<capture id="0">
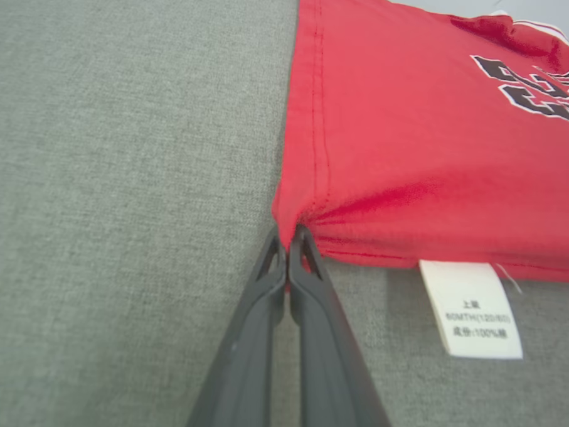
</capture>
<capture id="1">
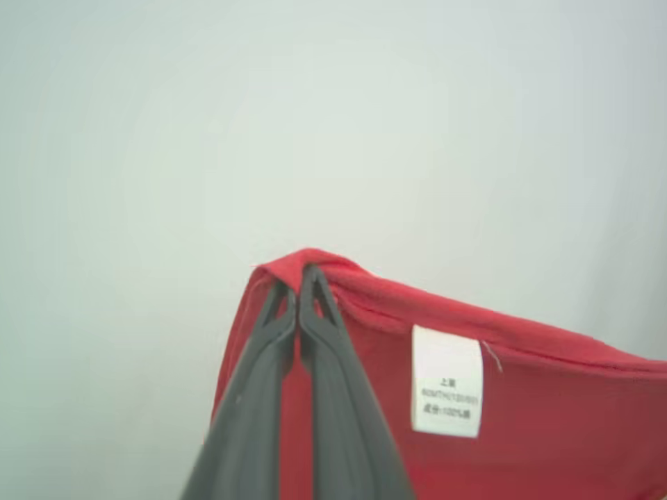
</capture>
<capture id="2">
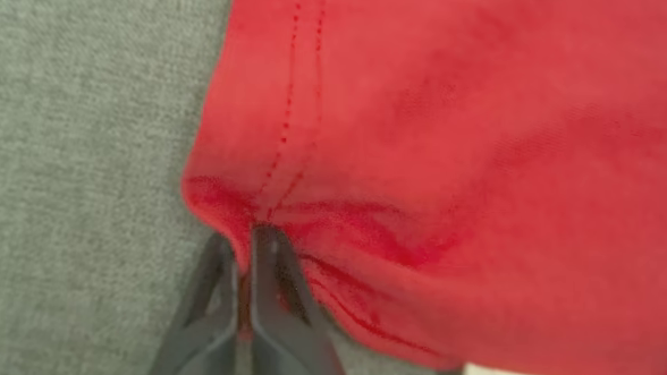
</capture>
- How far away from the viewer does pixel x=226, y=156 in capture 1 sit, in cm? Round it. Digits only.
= 40
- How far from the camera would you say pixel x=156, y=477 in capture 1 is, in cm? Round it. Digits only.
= 40
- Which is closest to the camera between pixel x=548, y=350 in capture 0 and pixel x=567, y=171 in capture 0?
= pixel x=548, y=350 in capture 0
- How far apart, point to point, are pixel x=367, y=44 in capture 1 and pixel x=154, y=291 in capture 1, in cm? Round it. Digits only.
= 39
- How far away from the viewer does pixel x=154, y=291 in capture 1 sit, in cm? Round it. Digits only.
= 36
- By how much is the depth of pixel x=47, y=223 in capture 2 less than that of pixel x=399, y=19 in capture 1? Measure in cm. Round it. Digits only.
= 34
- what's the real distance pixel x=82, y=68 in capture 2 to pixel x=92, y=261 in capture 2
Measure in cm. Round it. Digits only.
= 3
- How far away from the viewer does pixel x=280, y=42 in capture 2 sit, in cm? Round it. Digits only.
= 10
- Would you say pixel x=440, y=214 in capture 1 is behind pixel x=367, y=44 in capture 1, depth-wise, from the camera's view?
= yes
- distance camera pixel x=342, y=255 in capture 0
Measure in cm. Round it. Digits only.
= 11
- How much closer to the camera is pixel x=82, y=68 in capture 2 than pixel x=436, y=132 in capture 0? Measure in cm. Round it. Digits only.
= 6
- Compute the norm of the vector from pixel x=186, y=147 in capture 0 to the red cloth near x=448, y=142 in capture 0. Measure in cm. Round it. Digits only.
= 12
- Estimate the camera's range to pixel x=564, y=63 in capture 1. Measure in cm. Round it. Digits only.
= 52
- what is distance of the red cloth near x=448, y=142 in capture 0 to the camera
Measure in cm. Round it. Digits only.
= 14
